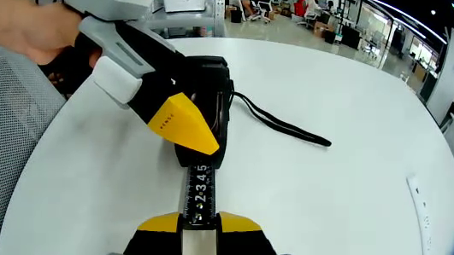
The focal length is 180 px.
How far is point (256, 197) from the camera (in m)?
0.147
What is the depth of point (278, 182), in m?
0.156
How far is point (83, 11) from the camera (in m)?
0.104
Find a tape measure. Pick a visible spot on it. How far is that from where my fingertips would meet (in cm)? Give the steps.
Where the fingertips would meet: at (206, 210), depth ≈ 12.5 cm
Tape measure: at (199, 209), depth ≈ 11.7 cm
Forward = object depth - fingertip depth = 11.7 - 12.5 = -0.8 cm
Right of the fingertips ≈ -0.5 cm
Down from the fingertips ≈ -0.5 cm
Straight-line distance = √(forward² + right² + down²) = √((-0.8)² + (-0.5)² + (-0.5)²) = 1.1 cm
